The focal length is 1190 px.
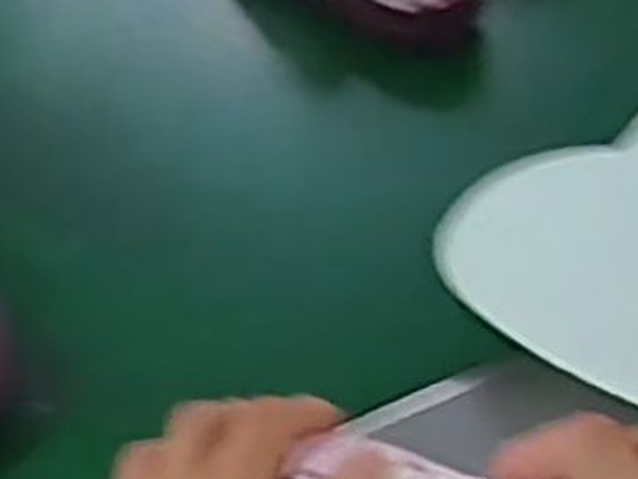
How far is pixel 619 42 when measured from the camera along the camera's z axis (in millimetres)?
816

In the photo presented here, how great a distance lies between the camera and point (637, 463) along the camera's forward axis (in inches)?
14.82

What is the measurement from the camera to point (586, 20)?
843mm

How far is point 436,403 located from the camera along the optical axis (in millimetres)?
516

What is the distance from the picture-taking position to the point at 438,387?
52.6cm

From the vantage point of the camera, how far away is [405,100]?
2.428ft

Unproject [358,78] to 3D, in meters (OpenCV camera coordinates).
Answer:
(0.025, -0.101, 0.749)

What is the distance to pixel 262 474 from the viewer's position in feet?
1.34

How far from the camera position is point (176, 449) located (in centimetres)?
43.6

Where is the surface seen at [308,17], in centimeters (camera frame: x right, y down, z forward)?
(-0.7, -14.1, 75.6)

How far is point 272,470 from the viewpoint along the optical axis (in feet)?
1.36
